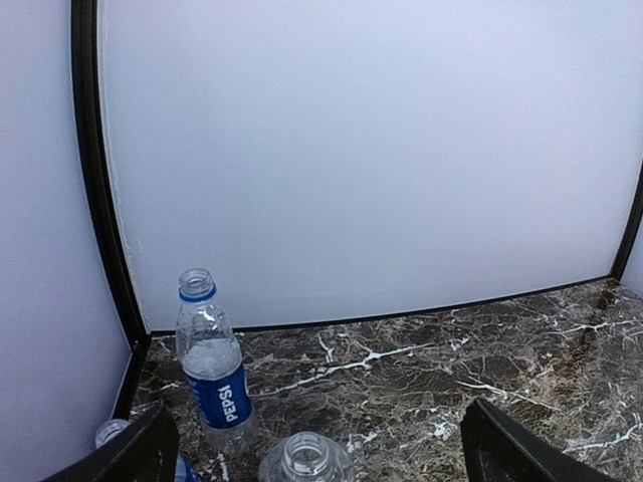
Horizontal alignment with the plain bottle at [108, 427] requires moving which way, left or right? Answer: left
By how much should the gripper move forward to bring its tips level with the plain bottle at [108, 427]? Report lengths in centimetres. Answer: 3.8 centimeters
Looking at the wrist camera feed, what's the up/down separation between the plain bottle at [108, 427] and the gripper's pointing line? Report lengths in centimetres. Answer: down 7.9 centimeters
